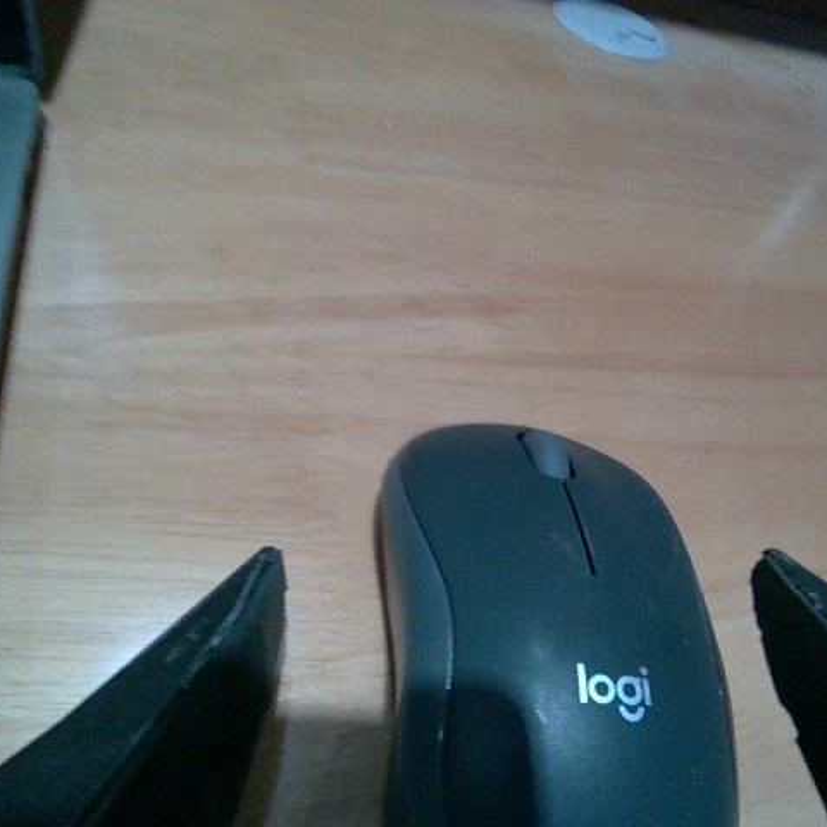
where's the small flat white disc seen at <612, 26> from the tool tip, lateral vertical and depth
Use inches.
right: 3.2, then up: 2.8, then forward: 15.0

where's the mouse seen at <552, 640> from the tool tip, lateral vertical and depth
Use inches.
right: 0.3, then down: 0.5, then back: 0.0

